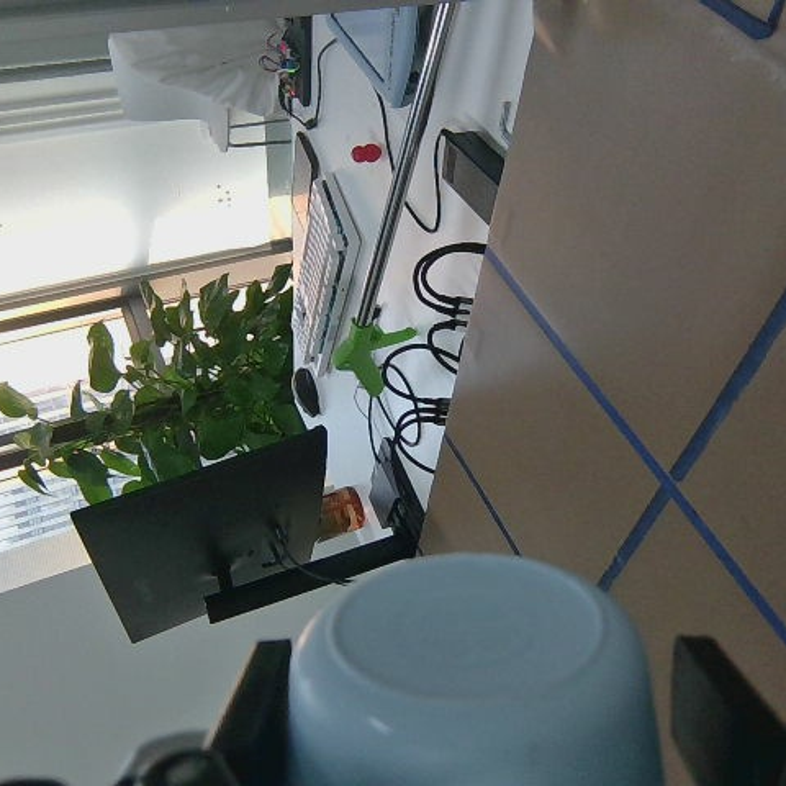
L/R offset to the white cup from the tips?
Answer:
Looks like 5 mm to the left.
